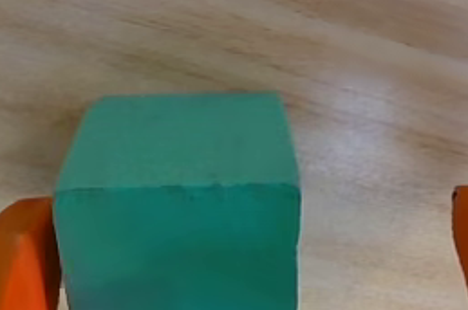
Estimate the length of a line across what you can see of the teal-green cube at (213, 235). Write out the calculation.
Actual size ≈ 4.0 cm
Opposite edges: (55, 235), (299, 235)
Size in pixels = 299 - 55 = 244 px
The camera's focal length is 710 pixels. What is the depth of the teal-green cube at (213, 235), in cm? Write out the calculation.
Depth = focal length × actual size / size in pixels = 710 × 4.0 / 244 = 11.6 cm
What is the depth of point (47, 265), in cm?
12.6
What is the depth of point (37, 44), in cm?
14.3
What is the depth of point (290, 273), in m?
0.121
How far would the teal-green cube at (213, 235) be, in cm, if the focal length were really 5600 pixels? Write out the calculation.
Depth = focal length × actual size / size in pixels = 5600 × 4.0 / 244 = 91.8 cm
